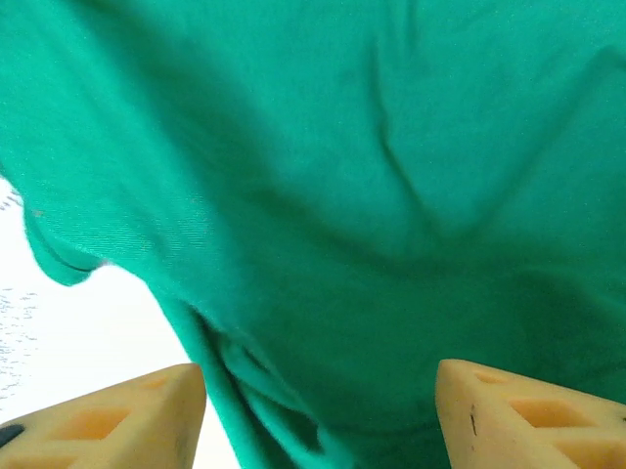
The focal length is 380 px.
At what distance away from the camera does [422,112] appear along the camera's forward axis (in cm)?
15.2

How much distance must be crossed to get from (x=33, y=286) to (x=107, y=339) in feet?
0.155

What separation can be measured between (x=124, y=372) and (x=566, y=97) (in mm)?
219

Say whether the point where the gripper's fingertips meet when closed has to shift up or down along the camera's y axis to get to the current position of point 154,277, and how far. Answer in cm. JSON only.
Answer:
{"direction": "up", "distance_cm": 2.0}

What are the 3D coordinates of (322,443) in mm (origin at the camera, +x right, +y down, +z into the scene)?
(2, 77, 139)

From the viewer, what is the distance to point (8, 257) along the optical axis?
18.7 cm

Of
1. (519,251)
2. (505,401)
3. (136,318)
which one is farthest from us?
(136,318)

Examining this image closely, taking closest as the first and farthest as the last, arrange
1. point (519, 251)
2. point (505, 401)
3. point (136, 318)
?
point (505, 401), point (519, 251), point (136, 318)

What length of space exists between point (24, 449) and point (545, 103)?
0.180m

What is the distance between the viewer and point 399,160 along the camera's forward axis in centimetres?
15.1

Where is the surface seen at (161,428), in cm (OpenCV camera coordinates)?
(-2.9, 3.6, 7.0)

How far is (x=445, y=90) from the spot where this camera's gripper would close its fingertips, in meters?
0.121

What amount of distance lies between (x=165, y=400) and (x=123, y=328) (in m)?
0.119

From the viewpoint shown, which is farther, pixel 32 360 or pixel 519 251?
pixel 32 360

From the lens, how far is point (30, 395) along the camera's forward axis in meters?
0.177

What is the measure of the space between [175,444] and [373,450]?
89mm

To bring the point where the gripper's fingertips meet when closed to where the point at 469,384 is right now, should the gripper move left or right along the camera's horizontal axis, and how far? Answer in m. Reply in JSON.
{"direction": "right", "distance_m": 0.030}

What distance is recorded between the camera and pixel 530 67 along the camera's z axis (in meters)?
0.148

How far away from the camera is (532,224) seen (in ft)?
0.471

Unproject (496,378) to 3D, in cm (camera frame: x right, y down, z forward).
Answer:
(3.8, 3.0, 7.9)

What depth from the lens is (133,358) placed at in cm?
17.3

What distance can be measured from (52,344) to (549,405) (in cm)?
20.1

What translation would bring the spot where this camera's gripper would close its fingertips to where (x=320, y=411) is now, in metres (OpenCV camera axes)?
(0.000, 0.029, 0.046)

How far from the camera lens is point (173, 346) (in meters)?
0.171

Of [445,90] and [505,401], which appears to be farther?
[445,90]

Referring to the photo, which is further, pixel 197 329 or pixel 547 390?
pixel 197 329

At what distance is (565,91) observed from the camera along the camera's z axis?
0.476 feet
